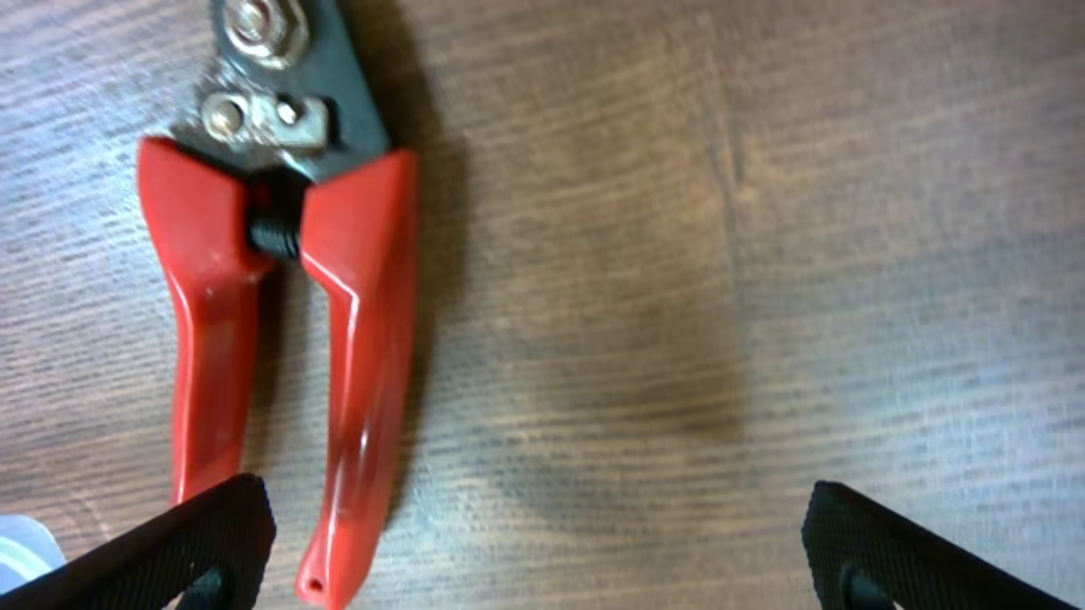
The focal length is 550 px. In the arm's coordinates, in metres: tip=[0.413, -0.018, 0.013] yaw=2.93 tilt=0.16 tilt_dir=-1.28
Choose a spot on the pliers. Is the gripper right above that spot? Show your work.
Pliers: pixel (280, 127)
Going straight down, the gripper lands at: (546, 431)
Offset right in the picture ≈ -0.046 m
Offset up in the picture ≈ 0.062 m
Picture right, in the arm's axes = (cos(yaw), sin(yaw)) = (cos(2.93), sin(2.93)) = (-0.978, 0.210)
Picture up, in the arm's axes = (-sin(yaw), cos(yaw)) = (-0.210, -0.978)
Move = offset right × picture right + offset up × picture up = -0.046 × (-0.978, 0.210) + 0.062 × (-0.210, -0.978) = (0.032, -0.070) m
Target = tip + move = (0.413, -0.018) + (0.032, -0.070) = (0.445, -0.088) m
Distance to move = √(0.032² + (-0.070)²) = 0.077 m
Lined up (within 0.02 m)? 0.077 ≥ 0.02, so no
